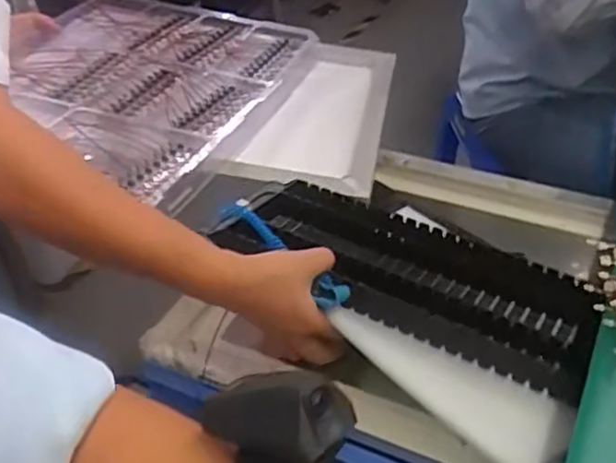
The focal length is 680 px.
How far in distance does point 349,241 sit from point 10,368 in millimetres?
461

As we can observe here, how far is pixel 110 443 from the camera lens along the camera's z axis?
30.8 cm

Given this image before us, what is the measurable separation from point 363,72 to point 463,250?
1.518ft

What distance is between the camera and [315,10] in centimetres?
243.6

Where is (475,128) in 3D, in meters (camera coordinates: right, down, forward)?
(0.267, -0.164, 1.072)

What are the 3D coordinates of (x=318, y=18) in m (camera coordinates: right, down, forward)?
(0.037, -0.769, 2.458)

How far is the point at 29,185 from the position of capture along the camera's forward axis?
51.4cm

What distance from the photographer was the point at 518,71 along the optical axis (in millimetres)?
980

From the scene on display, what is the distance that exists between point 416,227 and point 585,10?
1.053 ft

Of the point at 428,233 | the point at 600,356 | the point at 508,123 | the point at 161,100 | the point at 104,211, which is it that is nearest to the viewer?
the point at 600,356

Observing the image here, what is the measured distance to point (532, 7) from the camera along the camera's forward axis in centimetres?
80.8

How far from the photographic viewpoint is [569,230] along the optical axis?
0.779 meters

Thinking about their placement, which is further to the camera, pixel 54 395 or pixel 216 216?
pixel 216 216

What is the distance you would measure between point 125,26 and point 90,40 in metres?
0.066

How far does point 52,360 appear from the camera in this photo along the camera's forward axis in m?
0.307

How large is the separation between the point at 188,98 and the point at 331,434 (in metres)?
0.729

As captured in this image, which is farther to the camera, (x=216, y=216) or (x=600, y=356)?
(x=216, y=216)

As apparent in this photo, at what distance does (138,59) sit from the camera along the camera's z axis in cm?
98.3

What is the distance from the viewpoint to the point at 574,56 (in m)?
0.943

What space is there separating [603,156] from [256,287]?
63.0 centimetres

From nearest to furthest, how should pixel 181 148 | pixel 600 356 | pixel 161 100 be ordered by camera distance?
pixel 600 356 < pixel 181 148 < pixel 161 100

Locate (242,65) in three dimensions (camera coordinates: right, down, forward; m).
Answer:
(-0.096, -0.244, 1.000)

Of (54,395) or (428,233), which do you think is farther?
(428,233)
